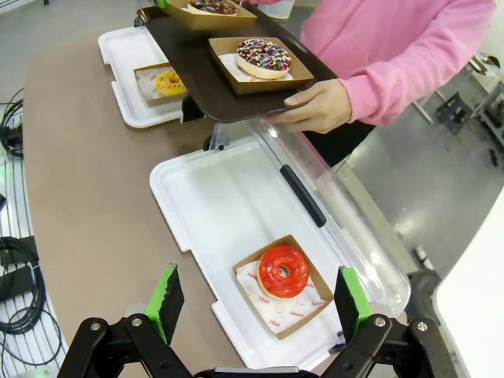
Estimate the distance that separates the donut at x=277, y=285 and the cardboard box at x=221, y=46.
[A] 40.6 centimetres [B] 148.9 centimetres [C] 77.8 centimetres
A
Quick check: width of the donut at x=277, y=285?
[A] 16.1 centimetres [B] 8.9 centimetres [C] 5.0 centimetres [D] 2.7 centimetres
B
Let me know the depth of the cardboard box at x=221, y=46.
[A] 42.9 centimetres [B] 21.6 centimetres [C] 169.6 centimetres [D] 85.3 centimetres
A
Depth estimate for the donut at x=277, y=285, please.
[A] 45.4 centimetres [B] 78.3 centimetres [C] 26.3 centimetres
A
